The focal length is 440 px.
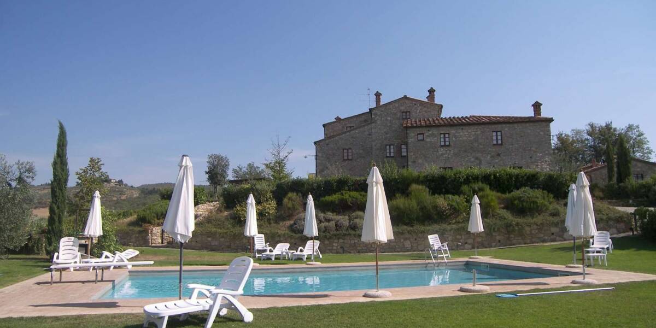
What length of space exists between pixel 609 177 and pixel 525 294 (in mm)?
39146

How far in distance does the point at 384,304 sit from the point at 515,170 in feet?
73.6

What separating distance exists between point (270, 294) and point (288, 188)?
19.7m

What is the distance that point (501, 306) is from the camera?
7344mm

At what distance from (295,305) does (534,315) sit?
3.87m

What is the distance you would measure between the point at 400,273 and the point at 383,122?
74.3ft

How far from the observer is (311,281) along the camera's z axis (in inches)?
534

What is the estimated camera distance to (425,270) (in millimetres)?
15859

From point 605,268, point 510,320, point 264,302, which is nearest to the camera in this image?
point 510,320

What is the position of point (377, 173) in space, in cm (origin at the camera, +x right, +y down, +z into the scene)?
(109, 20, 963)

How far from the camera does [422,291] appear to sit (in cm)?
935

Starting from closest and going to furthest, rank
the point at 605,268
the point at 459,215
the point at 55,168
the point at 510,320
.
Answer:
the point at 510,320, the point at 605,268, the point at 55,168, the point at 459,215

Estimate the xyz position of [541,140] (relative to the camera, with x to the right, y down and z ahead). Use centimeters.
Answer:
(1600, -178, 3275)

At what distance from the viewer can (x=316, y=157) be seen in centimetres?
3681

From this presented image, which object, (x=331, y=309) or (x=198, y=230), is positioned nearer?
(x=331, y=309)

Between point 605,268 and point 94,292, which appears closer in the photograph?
point 94,292

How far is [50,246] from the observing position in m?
17.0

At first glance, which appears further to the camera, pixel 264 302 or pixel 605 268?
pixel 605 268

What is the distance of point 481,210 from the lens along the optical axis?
2381 centimetres

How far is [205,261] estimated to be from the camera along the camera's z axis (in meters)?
17.5

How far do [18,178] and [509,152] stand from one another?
99.9ft

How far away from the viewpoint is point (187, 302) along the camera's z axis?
632 centimetres

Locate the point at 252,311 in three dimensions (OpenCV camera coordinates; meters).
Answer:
(-1.24, 2.43, 7.17)
